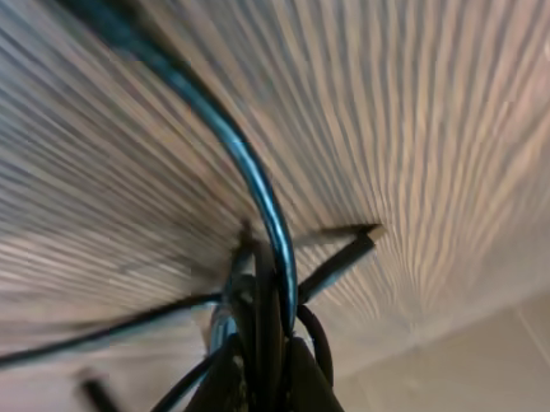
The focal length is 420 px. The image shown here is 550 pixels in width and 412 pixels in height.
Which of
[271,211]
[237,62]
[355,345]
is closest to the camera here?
[237,62]

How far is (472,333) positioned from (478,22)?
0.98 m

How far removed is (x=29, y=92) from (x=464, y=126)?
0.357 ft

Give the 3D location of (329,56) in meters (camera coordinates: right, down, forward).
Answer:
(0.010, -0.028, 0.079)

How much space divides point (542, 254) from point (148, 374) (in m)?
0.37

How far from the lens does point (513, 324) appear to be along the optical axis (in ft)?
2.94

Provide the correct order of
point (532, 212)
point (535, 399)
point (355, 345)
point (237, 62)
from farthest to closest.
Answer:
1. point (535, 399)
2. point (355, 345)
3. point (532, 212)
4. point (237, 62)

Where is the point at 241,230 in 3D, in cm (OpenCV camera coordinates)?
(-1.0, 0.8, 12.8)

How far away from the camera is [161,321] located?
172 millimetres

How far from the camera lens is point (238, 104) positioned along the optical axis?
0.267 feet

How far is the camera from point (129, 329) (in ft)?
0.56

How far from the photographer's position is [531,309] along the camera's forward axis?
0.90 meters

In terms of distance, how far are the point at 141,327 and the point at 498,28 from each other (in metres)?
0.16

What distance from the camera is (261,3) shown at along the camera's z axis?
64 millimetres

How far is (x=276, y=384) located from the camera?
0.08 meters

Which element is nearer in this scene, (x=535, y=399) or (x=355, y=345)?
(x=355, y=345)

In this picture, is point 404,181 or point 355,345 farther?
point 355,345

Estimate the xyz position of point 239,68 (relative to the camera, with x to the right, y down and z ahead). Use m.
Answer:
(-0.006, -0.025, 0.074)

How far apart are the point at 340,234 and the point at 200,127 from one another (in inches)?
3.62

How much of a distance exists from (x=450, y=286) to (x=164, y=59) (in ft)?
1.15

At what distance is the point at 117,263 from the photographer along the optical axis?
11.9cm

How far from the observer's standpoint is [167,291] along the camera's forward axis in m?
0.15

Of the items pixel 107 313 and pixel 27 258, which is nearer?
pixel 27 258
